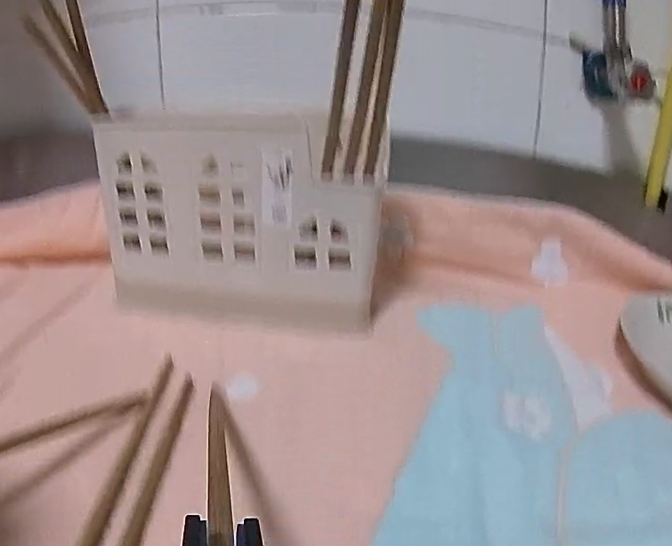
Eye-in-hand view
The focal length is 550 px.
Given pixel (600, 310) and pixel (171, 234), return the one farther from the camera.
pixel (600, 310)
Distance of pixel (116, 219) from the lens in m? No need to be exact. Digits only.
0.36
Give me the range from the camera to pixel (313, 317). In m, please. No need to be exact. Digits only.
0.37
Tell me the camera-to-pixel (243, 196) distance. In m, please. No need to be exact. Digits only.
0.34
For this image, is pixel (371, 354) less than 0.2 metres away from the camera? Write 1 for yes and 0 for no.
0
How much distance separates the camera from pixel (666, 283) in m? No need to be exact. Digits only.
0.44
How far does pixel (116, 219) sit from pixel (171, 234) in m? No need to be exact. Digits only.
0.04
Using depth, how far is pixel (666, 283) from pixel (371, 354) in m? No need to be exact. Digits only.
0.30
